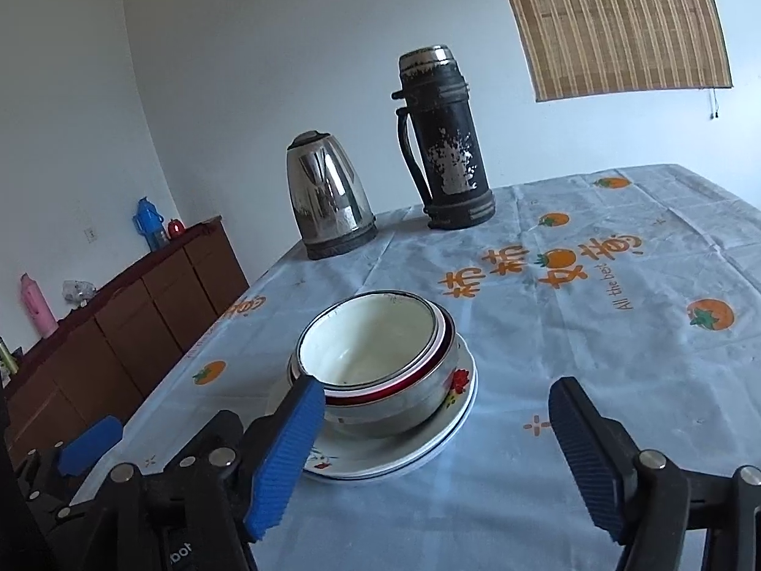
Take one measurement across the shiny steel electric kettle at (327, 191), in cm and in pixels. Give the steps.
Real size ≈ 14.7 cm
Edge pixels: (291, 203), (360, 181)
Size in pixels = sqrt((360 - 291)^2 + (203 - 181)^2) = 72 px
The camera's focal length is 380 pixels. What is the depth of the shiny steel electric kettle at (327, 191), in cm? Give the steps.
Depth = focal length * real size / size in pixels = 380 * 14.7 / 72 = 77.6 cm
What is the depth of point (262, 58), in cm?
176.8
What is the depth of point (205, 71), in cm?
183.1
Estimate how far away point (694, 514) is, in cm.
6.8
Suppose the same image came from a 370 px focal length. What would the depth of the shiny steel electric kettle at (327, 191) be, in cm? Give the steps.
Depth = focal length * real size / size in pixels = 370 * 14.7 / 72 = 75.5 cm
